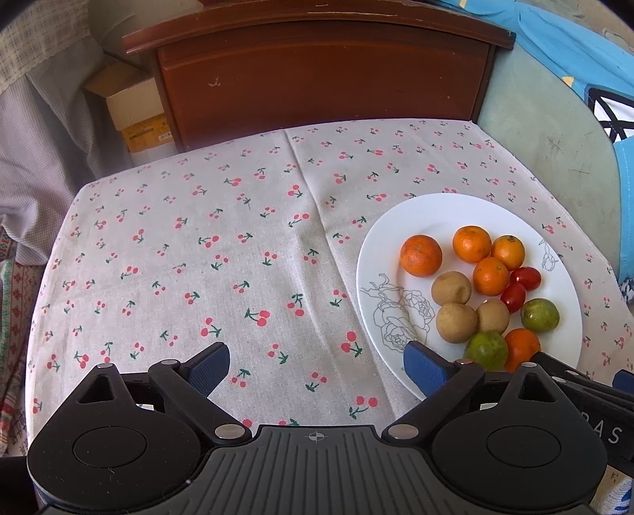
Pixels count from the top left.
### Would you say the surface at (379, 144) or the surface at (316, 296) is farther from the camera? Tell me briefly.
Probably the surface at (379, 144).

### depth of the surface at (548, 198) relative to the surface at (440, 243), how much more
(in cm) Round it. Answer in a sentence.
It's 4 centimetres farther away.

### From the camera, how far is the surface at (449, 93) (cm)? Round it. Tell me briefly.
33 centimetres.

### Order the surface at (313, 76) and the surface at (487, 349) by distance to the camera: which is closest? Tell me briefly.
Should be the surface at (487, 349).

### Distance of the surface at (449, 93) relative to the surface at (313, 76) (cm)? Round it. Answer in a sentence.
I get 19 centimetres.

### So how far is the surface at (548, 198) from the surface at (440, 243) (cm)? Round it. Tell me briefly.
20 centimetres or so.

